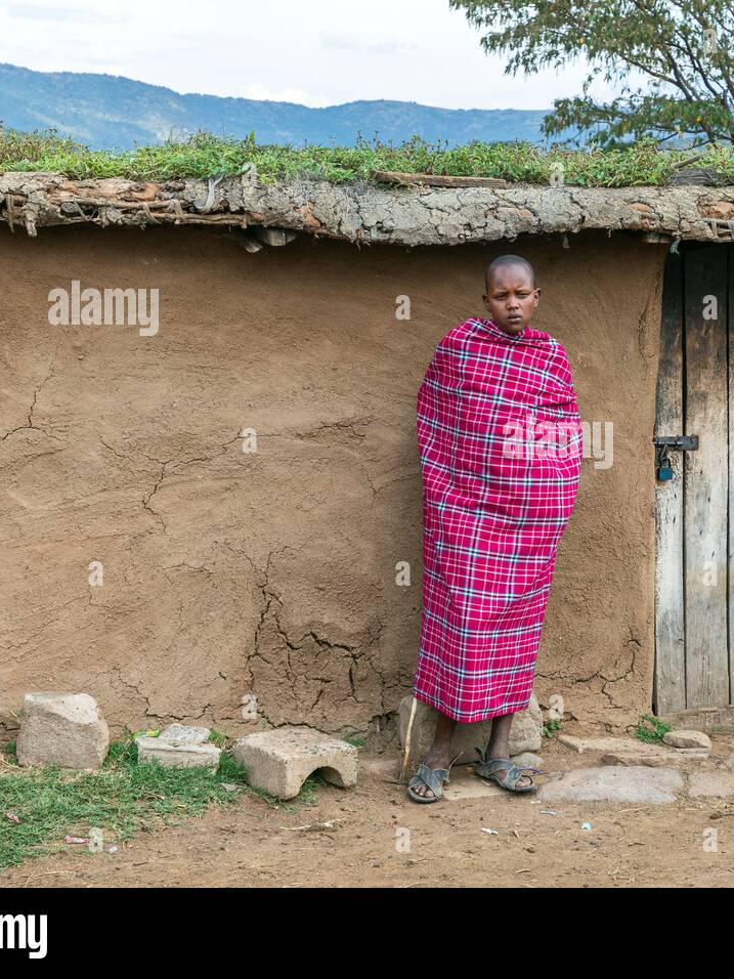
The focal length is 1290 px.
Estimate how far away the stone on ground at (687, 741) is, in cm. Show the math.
Edge pixels: (662, 739), (711, 742)
True size ≈ 21.5 cm
Size in pixels = √((711 − 662)² + (742 − 739)²) = 49 px
Depth = focal length × true size ÷ size in pixels = 1290 × 21.5 ÷ 49 = 566.0 cm
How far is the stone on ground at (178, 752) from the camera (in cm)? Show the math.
Edge pixels: (136, 750), (221, 758)
True size ≈ 31.8 cm
Size in pixels = √((221 − 136)² + (758 − 750)²) = 85 px
Depth = focal length × true size ÷ size in pixels = 1290 × 31.8 ÷ 85 = 482.6 cm
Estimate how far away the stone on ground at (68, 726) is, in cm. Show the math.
Edge pixels: (16, 735), (109, 735)
True size ≈ 34.5 cm
Size in pixels = 109 − 16 = 93 px
Depth = focal length × true size ÷ size in pixels = 1290 × 34.5 ÷ 93 = 478.5 cm
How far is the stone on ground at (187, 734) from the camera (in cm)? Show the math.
Edge pixels: (159, 732), (209, 739)
True size ≈ 19.5 cm
Size in pixels = √((209 − 159)² + (739 − 732)²) = 50 px
Depth = focal length × true size ÷ size in pixels = 1290 × 19.5 ÷ 50 = 503.1 cm
